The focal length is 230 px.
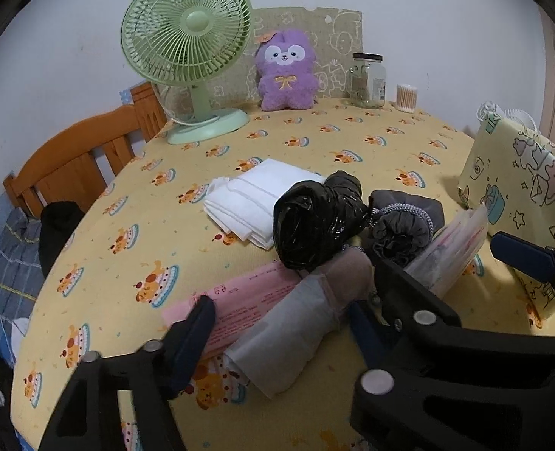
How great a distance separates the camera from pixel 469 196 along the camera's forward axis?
0.164 metres

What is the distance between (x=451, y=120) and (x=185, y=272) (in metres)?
0.899

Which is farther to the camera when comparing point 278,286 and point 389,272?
point 278,286

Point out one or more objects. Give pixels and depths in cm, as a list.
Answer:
- soft grey roll (290, 338): 9.2 cm

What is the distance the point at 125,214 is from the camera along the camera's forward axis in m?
0.225

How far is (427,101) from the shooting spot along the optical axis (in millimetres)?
552

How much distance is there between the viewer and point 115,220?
21.9 centimetres

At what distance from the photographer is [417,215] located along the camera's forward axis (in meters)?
0.118

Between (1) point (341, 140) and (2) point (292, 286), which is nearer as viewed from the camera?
(2) point (292, 286)

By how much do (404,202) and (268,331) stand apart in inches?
4.45

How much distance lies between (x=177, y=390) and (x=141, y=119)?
66.2 cm

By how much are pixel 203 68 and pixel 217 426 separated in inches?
16.14

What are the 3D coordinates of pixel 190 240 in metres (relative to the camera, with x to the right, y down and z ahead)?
(-0.071, 0.012, 0.180)

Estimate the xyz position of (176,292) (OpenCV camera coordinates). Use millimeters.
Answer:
(-69, 44, 142)

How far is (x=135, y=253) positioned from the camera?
0.175 meters

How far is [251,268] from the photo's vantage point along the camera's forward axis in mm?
152

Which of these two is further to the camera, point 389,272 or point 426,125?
point 426,125

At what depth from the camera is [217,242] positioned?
175 millimetres
